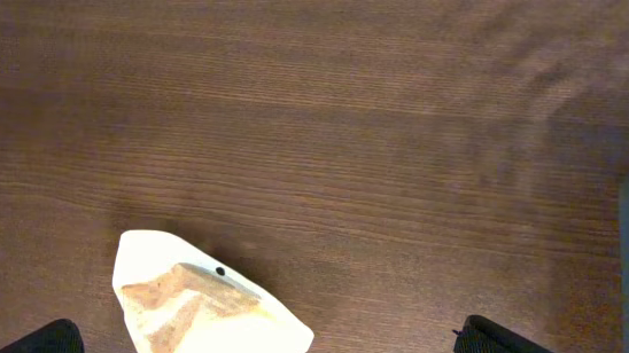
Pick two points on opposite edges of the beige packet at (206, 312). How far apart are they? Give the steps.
Actual size: about 10.5 cm
Endpoints: (127, 326), (276, 301)
Size in the image = sqrt((276 - 127)^2 + (326 - 301)^2) = 151 px
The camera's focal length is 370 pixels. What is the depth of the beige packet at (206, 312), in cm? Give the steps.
Depth = focal length * actual size / size in the image = 370 * 10.5 / 151 = 25.7 cm
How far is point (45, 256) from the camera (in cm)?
31.3
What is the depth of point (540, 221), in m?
0.270
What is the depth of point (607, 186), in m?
0.269
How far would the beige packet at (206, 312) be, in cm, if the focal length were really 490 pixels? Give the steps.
Depth = focal length * actual size / size in the image = 490 * 10.5 / 151 = 34.1 cm
